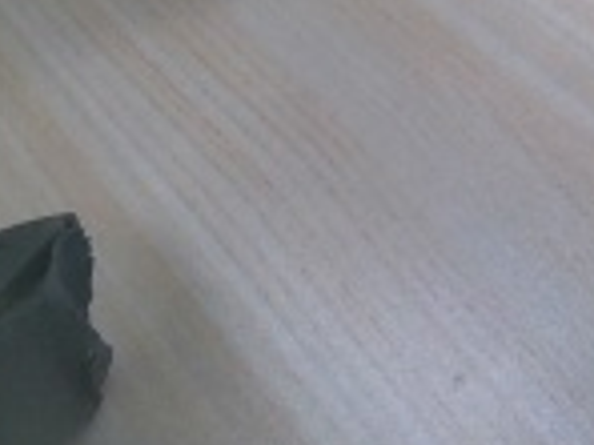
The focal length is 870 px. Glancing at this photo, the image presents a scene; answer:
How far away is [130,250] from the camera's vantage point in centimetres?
11.4

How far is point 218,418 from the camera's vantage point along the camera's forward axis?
0.339ft

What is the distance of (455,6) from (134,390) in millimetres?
73

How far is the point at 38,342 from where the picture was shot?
0.080 m

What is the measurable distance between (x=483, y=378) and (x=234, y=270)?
0.111 ft

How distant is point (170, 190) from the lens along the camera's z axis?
4.65 inches

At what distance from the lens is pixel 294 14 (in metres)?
0.132

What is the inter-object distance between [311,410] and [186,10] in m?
0.065

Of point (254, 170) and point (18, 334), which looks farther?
point (254, 170)

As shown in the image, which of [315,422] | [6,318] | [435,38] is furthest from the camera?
[435,38]

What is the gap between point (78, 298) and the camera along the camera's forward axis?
9.3 centimetres

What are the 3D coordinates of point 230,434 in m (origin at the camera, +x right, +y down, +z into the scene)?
(-0.008, 0.025, 0.102)

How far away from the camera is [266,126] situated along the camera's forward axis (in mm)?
122

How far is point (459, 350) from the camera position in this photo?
0.105 metres

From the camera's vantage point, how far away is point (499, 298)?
0.355ft

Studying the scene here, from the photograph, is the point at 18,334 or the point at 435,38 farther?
the point at 435,38

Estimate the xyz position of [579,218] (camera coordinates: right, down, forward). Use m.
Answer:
(0.037, -0.001, 0.113)

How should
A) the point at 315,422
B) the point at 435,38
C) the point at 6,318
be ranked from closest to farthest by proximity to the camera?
the point at 6,318 → the point at 315,422 → the point at 435,38

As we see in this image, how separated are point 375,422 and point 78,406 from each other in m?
0.034

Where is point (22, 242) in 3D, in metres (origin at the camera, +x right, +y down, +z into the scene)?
(-0.026, 0.002, 0.084)
